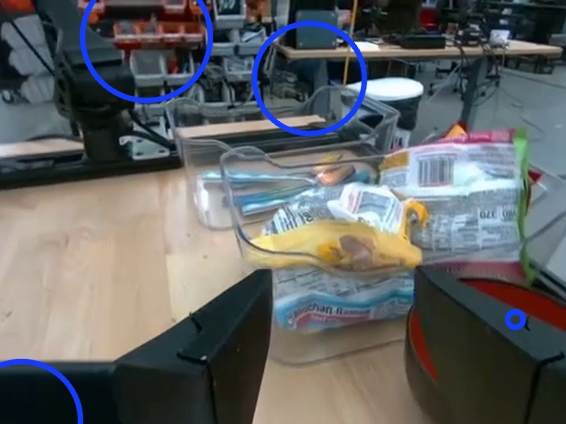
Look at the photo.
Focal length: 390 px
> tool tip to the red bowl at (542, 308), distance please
19.4 centimetres
